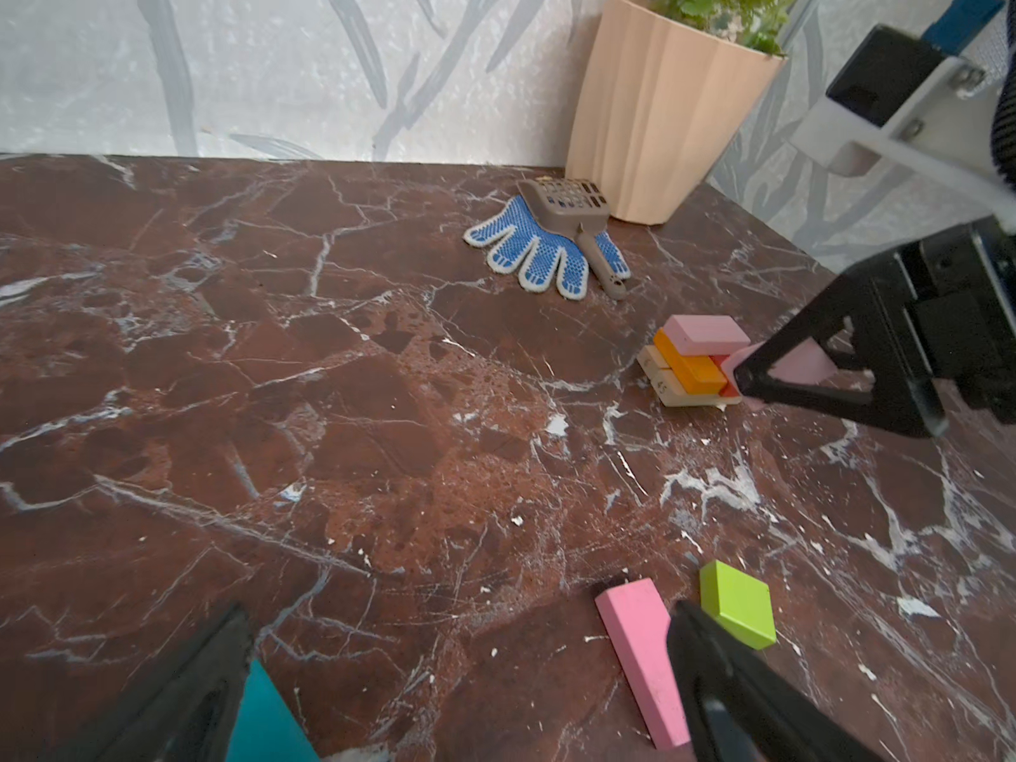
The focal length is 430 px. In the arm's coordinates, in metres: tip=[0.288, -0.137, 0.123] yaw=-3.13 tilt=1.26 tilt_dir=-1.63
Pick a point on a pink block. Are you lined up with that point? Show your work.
Pink block: pixel (701, 334)
Going straight down, the gripper lands at: (398, 724)
Gap right in the picture ≈ 0.208 m
Gap up in the picture ≈ 0.222 m
Picture right, in the arm's axes = (cos(yaw), sin(yaw)) = (cos(-3.13), sin(-3.13)) = (-1.000, -0.012)
Picture up, in the arm's axes = (-sin(yaw), cos(yaw)) = (0.012, -1.000)
Move = gap right × picture right + gap up × picture up = 0.208 × (-1.000, -0.012) + 0.222 × (0.012, -1.000) = (-0.205, -0.224) m
New position = tip + move = (0.288, -0.137) + (-0.205, -0.224) = (0.083, -0.361) m
Length of the move = √((-0.205)² + (-0.224)²) = 0.304 m
Lined up (within 0.02 m)? 0.304 ≥ 0.02, so no
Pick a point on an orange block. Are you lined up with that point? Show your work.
Orange block: pixel (697, 371)
Going straight down, the gripper lands at: (398, 724)
Gap right in the picture ≈ 0.205 m
Gap up in the picture ≈ 0.201 m
Picture right, in the arm's axes = (cos(yaw), sin(yaw)) = (cos(-3.13), sin(-3.13)) = (-1.000, -0.012)
Picture up, in the arm's axes = (-sin(yaw), cos(yaw)) = (0.012, -1.000)
Move = gap right × picture right + gap up × picture up = 0.205 × (-1.000, -0.012) + 0.201 × (0.012, -1.000) = (-0.203, -0.203) m
New position = tip + move = (0.288, -0.137) + (-0.203, -0.203) = (0.085, -0.340) m
Length of the move = √((-0.203)² + (-0.203)²) = 0.287 m
Lined up (within 0.02 m)? 0.287 ≥ 0.02, so no
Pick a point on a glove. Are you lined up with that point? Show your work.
Glove: pixel (548, 255)
Going straight down, the gripper lands at: (398, 724)
Gap right in the picture ≈ 0.119 m
Gap up in the picture ≈ 0.359 m
Picture right, in the arm's axes = (cos(yaw), sin(yaw)) = (cos(-3.13), sin(-3.13)) = (-1.000, -0.012)
Picture up, in the arm's axes = (-sin(yaw), cos(yaw)) = (0.012, -1.000)
Move = gap right × picture right + gap up × picture up = 0.119 × (-1.000, -0.012) + 0.359 × (0.012, -1.000) = (-0.115, -0.360) m
New position = tip + move = (0.288, -0.137) + (-0.115, -0.360) = (0.173, -0.497) m
Length of the move = √((-0.115)² + (-0.360)²) = 0.378 m
Lined up (within 0.02 m)? 0.378 ≥ 0.02, so no
